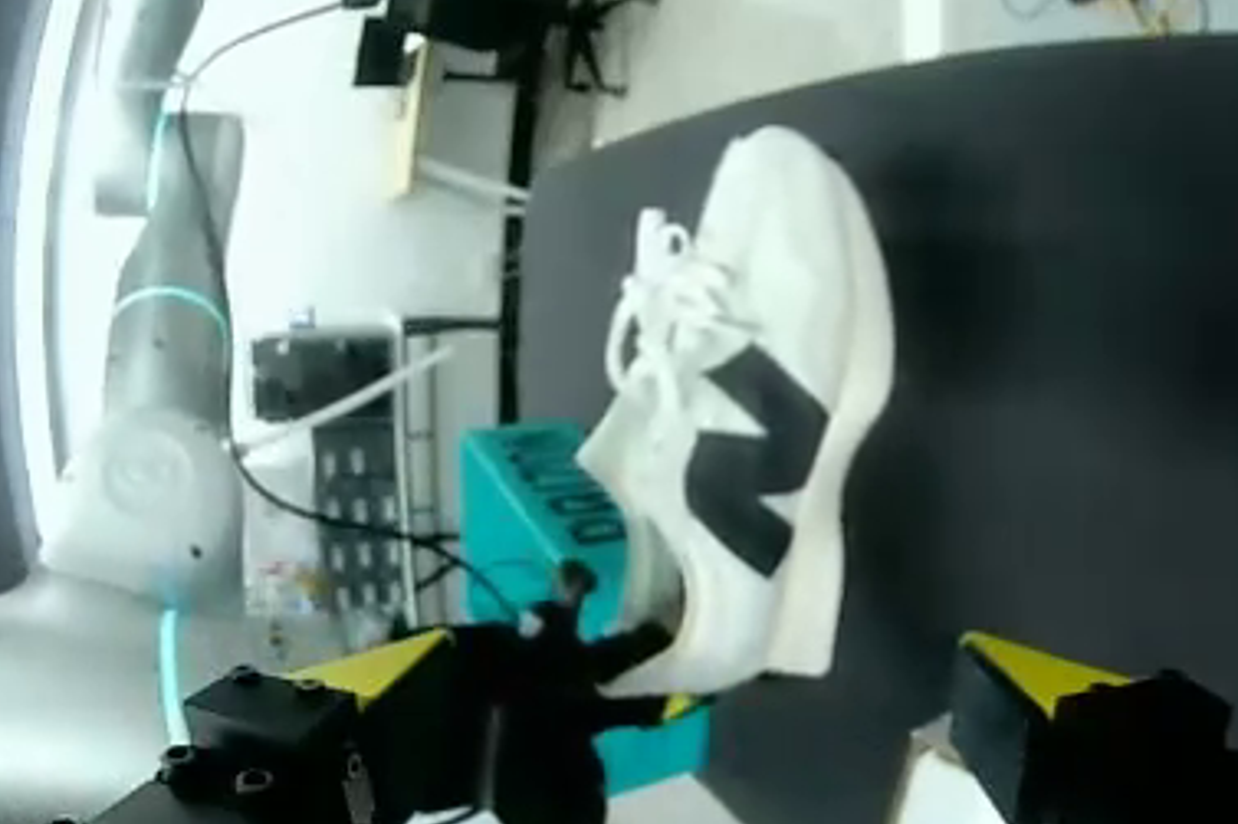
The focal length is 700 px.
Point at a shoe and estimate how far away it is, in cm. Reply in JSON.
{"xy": [750, 339], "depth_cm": 30.3}
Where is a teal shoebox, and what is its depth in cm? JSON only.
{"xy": [536, 513], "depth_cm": 64.3}
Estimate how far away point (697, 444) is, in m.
0.30
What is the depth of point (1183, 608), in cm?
28.4
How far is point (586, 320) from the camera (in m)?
0.88
